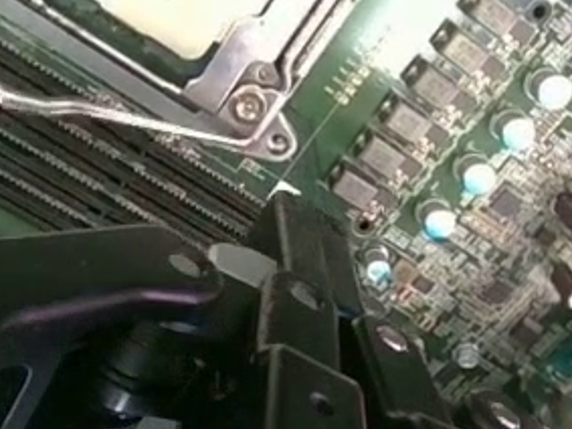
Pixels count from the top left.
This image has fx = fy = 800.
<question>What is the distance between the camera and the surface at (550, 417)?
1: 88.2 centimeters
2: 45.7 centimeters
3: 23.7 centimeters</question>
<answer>3</answer>
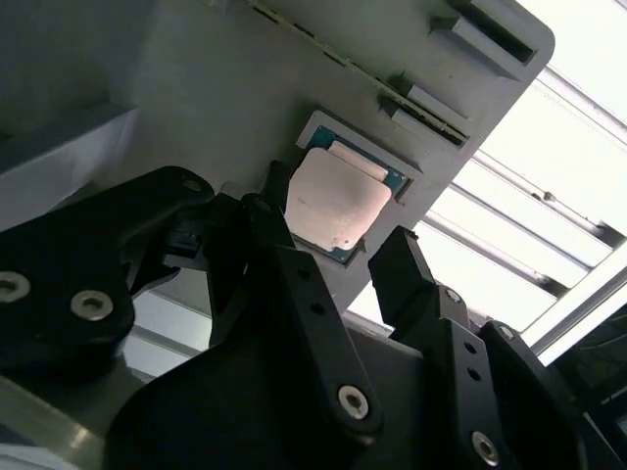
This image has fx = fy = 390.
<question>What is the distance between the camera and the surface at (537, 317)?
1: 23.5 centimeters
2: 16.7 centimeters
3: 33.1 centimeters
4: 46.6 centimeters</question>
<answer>1</answer>
